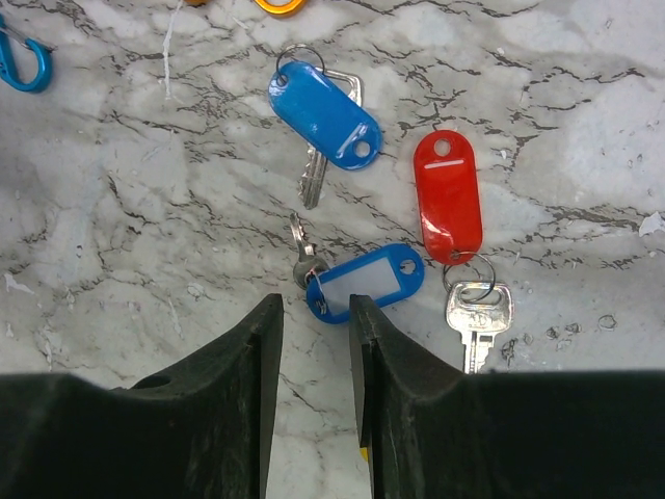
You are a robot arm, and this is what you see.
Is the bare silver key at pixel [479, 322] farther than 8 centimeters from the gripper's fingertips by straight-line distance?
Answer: no
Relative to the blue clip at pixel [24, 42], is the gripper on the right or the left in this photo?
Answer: right
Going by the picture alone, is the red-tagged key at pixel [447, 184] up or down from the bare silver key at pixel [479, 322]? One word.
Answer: up
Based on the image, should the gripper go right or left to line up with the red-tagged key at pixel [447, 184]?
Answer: right
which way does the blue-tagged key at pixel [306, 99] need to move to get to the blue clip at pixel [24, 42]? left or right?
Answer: left
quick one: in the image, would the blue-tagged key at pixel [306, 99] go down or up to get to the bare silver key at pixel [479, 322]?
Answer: down
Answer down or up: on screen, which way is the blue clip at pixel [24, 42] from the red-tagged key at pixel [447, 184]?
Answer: up
